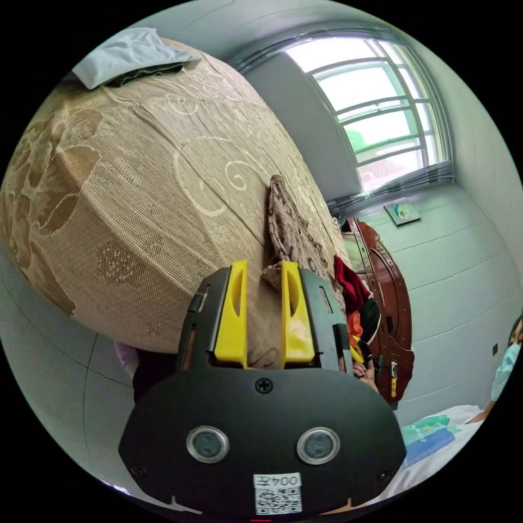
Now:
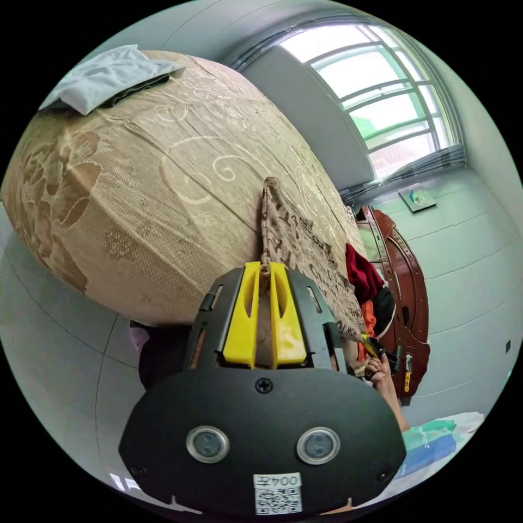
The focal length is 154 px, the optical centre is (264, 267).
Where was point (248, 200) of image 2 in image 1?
[258, 213]
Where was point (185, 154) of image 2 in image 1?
[198, 154]
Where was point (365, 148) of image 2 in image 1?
[355, 161]
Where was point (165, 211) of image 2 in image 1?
[179, 222]
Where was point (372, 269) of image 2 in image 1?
[358, 280]
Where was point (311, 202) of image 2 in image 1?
[306, 215]
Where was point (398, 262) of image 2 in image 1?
[381, 273]
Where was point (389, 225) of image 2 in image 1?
[374, 237]
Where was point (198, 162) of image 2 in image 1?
[211, 165]
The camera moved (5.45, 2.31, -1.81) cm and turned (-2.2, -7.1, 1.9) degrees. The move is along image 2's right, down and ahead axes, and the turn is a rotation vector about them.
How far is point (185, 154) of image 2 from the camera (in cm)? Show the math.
In image 1: (198, 154)
Lens distortion: too large to triangulate
Estimated depth ≈ 20.2 cm
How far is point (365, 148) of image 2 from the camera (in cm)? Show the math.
In image 1: (355, 161)
Lens distortion: too large to triangulate
Estimated depth ≈ 162.4 cm
